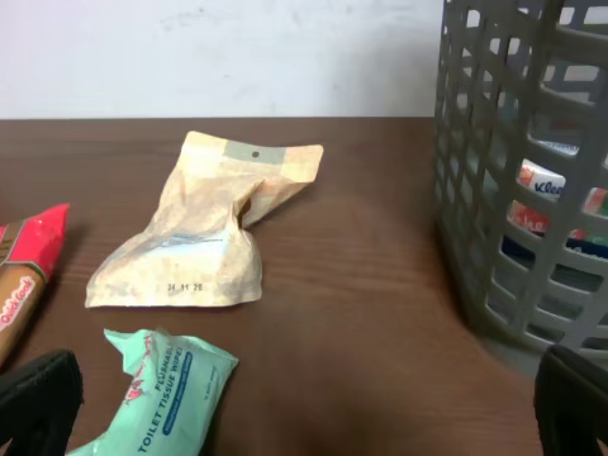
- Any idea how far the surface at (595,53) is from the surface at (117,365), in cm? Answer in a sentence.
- It comes to 30.6 cm.
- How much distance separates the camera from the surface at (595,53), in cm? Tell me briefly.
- About 14.9 cm.
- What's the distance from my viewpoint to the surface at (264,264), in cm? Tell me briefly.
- About 36.0 cm.
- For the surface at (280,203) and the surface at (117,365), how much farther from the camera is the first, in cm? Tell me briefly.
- 11.9 cm farther.
